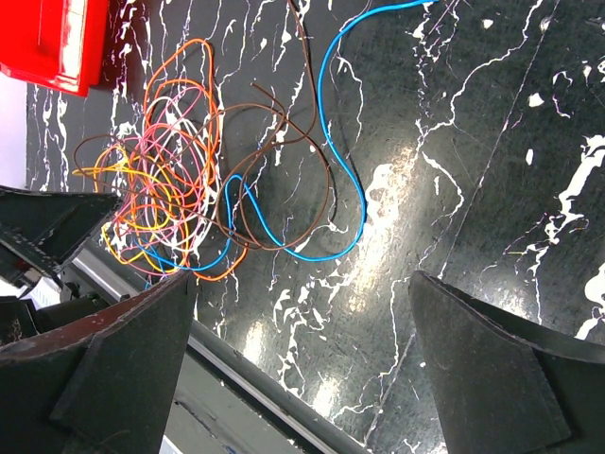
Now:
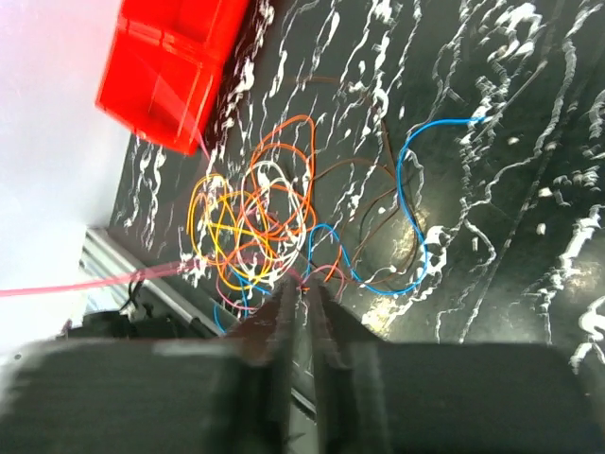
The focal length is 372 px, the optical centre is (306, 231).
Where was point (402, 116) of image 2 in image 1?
[330, 9]
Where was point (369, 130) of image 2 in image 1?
[289, 36]
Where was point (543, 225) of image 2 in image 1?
[529, 152]
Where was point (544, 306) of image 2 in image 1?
[532, 270]
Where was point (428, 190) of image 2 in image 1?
[370, 114]
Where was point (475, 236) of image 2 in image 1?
[436, 175]
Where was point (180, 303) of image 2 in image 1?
[110, 279]
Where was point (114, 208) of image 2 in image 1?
[27, 173]
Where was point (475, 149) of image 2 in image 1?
[432, 46]
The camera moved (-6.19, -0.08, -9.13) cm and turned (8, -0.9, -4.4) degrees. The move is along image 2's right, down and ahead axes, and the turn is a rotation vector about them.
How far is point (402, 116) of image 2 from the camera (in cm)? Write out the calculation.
In image 1: (330, 9)
Lens distortion: small
Without the rotation = (330, 9) rotated by (-8, 0.9, 4.4) degrees = (348, 77)
Parallax in x = 348 - 402 = -54 px
Pixels from centre = 348 - 306 = 42 px
Depth = (focal length * move right - pixels from centre * move ahead) / parallax = (372 * (-6.19) - 42 * (-9.13)) / (-54) = (-2302.68 - (-383.46)) / (-54) = -1919.22 / (-54) = 35.5 cm
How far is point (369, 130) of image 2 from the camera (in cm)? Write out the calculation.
In image 1: (289, 36)
Lens distortion: small
Without the rotation = (289, 36) rotated by (-8, 0.9, 4.4) degrees = (308, 98)
Parallax in x = 308 - 369 = -61 px
Pixels from centre = 308 - 306 = 2 px
Depth = (focal length * move right - pixels from centre * move ahead) / parallax = (372 * (-6.19) - 2 * (-9.13)) / (-61) = (-2302.68 - (-18.26)) / (-61) = -2284.42 / (-61) = 37.4 cm
